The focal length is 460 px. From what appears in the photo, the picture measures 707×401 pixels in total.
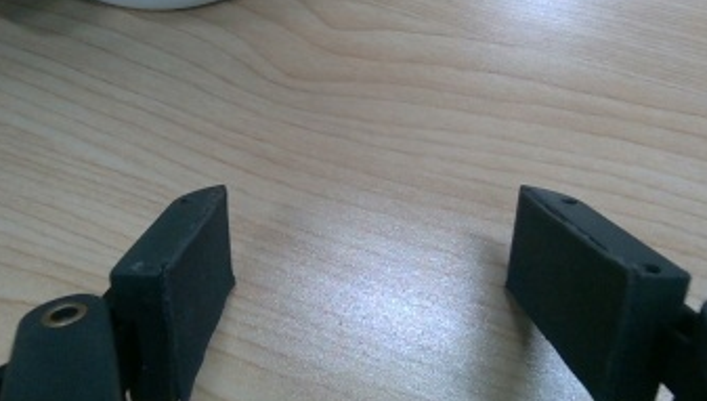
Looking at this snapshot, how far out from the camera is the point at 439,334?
101 mm

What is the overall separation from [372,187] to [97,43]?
4.00 inches

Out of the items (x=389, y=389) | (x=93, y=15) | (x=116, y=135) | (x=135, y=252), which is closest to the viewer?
(x=135, y=252)

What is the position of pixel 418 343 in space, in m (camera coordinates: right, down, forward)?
(0.014, 0.031, 0.100)

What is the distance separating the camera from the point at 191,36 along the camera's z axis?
0.143m

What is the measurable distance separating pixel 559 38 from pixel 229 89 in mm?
105

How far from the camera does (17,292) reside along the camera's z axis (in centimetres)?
10.1

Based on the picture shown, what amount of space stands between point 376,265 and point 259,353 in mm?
33

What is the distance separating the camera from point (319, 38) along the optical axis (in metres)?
0.145

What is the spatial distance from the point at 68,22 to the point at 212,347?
12.1 cm

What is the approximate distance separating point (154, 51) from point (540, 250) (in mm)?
125

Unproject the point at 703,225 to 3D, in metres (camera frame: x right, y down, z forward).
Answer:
(0.087, 0.006, 0.118)

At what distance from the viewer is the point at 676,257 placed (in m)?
0.113

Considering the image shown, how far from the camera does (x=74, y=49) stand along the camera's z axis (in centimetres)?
13.9

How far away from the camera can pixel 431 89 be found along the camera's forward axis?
0.136 meters

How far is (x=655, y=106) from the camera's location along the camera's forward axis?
5.35 inches

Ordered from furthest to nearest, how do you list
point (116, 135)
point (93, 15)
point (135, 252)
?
point (93, 15), point (116, 135), point (135, 252)

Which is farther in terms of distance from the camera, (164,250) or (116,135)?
(116,135)

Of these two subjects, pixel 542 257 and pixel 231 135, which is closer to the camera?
pixel 542 257

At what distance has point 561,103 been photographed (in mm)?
135

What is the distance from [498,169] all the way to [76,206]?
110 millimetres

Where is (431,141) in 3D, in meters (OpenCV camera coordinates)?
(0.021, -0.016, 0.127)
